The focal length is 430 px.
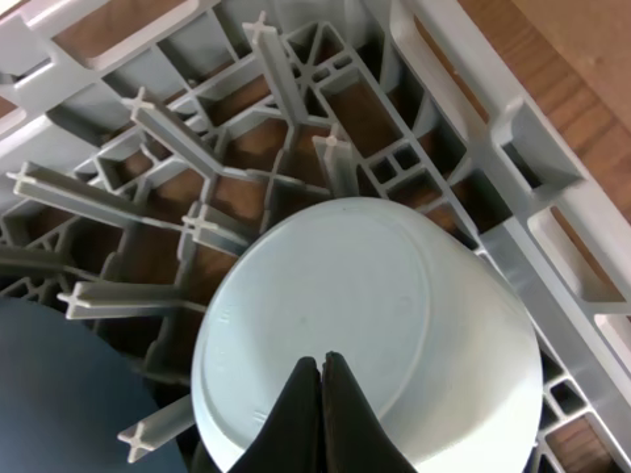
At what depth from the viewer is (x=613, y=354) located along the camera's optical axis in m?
0.151

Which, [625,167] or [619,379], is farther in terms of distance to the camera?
[625,167]

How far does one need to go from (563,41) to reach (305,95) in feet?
0.454

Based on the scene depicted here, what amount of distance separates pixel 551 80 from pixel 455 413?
196 millimetres

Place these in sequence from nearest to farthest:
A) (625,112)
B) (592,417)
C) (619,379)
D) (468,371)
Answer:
1. (468,371)
2. (619,379)
3. (592,417)
4. (625,112)

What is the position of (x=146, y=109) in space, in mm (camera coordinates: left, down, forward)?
(63, -47, 158)

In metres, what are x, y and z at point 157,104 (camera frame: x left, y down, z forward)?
(0.061, -0.051, 0.163)

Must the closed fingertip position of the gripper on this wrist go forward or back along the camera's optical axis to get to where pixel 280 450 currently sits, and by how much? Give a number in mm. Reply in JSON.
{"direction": "back", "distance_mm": 37}

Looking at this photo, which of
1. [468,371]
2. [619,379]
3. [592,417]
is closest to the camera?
[468,371]

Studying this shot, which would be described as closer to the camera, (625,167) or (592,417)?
(592,417)

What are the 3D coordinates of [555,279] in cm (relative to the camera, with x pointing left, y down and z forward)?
(-9.0, 1.6, 16.0)

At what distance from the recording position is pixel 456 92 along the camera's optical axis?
0.164 metres

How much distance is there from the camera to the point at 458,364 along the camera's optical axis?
118 mm

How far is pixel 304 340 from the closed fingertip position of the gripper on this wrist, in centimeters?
3.4

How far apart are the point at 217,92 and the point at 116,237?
10.1cm

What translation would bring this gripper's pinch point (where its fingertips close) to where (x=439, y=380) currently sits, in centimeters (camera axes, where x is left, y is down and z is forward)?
(-3.5, 0.5, 2.1)

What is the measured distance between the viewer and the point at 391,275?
129 mm

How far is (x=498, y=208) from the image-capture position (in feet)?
0.631

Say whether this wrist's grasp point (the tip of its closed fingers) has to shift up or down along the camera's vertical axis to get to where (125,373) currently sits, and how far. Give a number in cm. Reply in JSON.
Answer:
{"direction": "down", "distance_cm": 1.9}

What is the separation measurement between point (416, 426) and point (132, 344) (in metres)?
0.171

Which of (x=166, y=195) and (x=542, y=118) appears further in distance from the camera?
(x=166, y=195)

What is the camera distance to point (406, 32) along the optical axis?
6.95 inches

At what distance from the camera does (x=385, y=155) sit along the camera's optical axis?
8.51 inches

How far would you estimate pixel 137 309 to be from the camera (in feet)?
0.590

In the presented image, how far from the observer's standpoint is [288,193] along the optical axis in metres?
0.226

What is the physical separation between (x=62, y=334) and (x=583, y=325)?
0.198 metres

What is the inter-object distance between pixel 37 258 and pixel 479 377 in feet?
0.713
